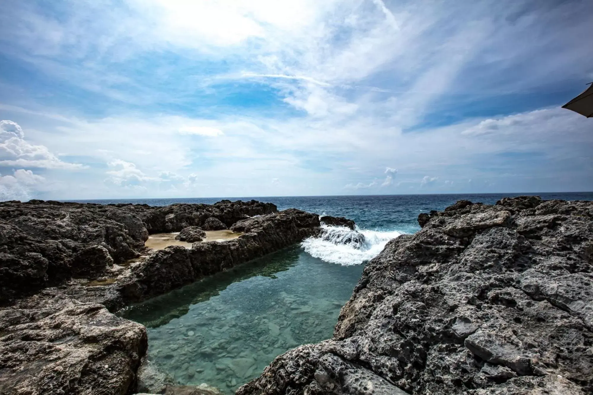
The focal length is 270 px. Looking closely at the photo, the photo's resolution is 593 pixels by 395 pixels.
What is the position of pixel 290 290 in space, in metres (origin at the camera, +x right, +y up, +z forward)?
(-0.25, -3.81, 10.93)

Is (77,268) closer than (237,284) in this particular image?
Yes

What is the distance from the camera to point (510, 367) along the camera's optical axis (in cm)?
255

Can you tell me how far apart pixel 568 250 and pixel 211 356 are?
23.3 feet

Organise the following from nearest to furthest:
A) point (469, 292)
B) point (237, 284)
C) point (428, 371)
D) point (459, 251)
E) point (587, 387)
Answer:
point (587, 387) < point (428, 371) < point (469, 292) < point (459, 251) < point (237, 284)

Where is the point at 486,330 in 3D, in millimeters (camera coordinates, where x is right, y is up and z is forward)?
(2052, -1442, 2875)

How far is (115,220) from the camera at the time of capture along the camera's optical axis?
1383 cm

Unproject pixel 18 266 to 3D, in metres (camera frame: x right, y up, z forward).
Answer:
(-8.03, -2.01, 7.69)

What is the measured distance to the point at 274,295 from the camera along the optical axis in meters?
10.4

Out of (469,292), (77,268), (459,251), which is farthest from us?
(77,268)

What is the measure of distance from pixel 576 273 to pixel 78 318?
8.79 meters

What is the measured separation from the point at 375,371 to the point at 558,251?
3.00 meters

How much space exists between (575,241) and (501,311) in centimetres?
171

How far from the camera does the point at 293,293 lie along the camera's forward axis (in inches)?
416

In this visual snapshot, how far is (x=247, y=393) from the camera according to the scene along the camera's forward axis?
363 centimetres

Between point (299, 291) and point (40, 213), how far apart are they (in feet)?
37.8

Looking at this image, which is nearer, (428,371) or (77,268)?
(428,371)

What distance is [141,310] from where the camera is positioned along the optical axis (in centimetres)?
895

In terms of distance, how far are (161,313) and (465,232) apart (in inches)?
355

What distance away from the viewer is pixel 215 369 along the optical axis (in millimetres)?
5984

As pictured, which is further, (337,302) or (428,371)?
(337,302)

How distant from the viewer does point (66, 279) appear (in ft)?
29.1

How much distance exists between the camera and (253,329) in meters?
7.78
